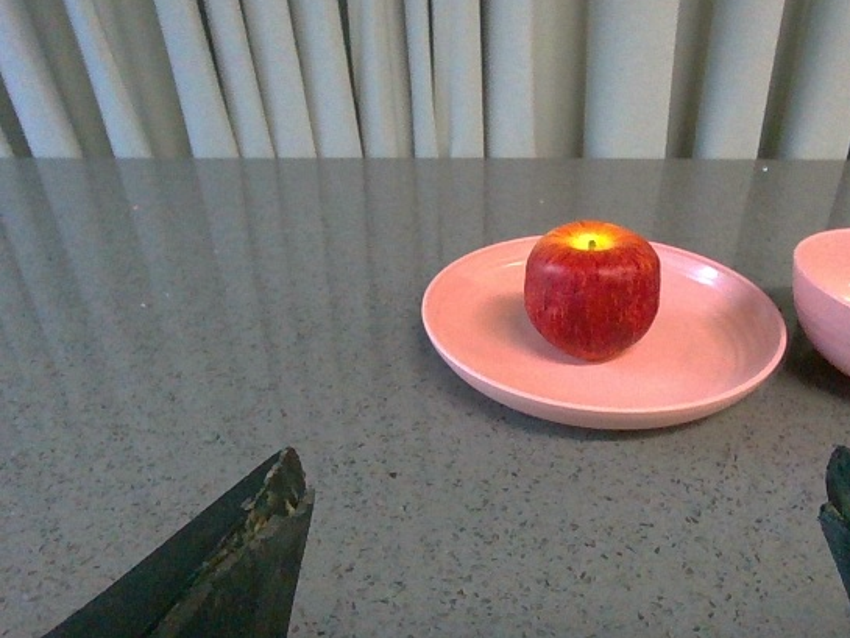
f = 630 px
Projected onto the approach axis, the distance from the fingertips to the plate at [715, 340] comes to 223 millimetres.
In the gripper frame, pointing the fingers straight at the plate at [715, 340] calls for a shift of 114 millimetres to the right and 114 millimetres down.
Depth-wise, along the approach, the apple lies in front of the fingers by 191 millimetres.
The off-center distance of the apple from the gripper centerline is 35 millimetres to the right.
